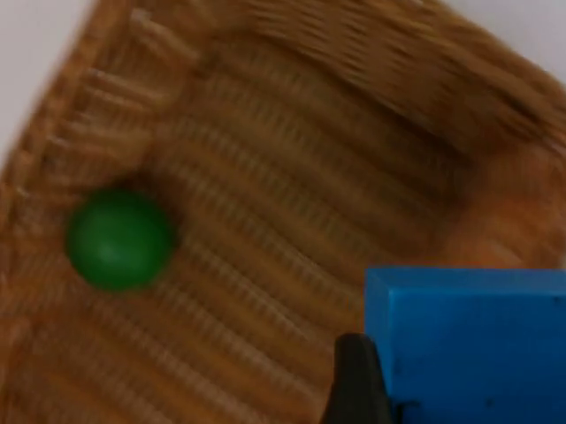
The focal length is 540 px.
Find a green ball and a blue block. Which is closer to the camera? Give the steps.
Green ball: at (119, 240), depth: about 21.3 cm
Blue block: at (469, 344), depth: about 10.2 cm
Depths: 10.2 < 21.3
Closer to the camera: blue block
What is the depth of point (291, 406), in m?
0.248
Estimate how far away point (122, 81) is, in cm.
21.4
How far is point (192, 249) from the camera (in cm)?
25.0
